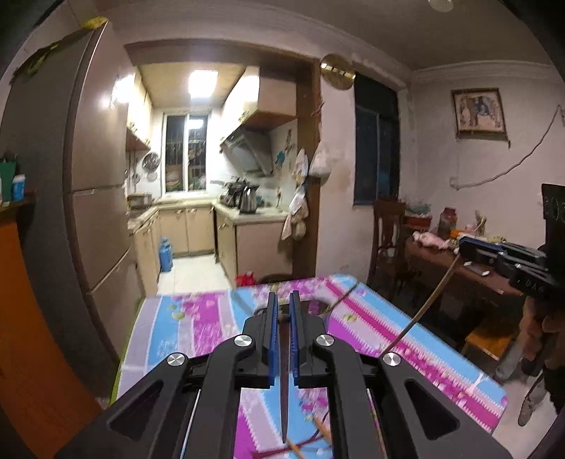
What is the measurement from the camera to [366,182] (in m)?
1.935

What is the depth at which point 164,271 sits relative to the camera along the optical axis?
2455 mm

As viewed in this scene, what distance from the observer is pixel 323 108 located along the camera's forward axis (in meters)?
1.492

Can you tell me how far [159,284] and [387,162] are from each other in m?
2.831

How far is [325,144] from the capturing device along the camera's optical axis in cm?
156.0

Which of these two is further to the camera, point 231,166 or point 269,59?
point 231,166

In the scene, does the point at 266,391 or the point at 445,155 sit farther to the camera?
the point at 445,155

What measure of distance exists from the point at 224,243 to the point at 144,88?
218.0cm

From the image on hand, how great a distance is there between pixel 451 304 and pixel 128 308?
216.2 cm

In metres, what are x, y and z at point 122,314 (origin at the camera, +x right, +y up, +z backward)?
(-0.748, -0.387, -0.760)

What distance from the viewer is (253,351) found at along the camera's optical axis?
0.072 metres

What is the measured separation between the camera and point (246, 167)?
8.874 ft

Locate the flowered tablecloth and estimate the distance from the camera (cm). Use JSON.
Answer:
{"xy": [198, 325], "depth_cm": 51.0}

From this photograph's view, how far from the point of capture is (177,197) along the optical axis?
3.139 metres

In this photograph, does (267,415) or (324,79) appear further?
(324,79)

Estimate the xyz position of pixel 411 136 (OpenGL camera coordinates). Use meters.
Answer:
(1.489, 1.093, -2.046)

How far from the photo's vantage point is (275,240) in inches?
73.80

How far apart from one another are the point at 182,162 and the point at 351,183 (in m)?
2.711
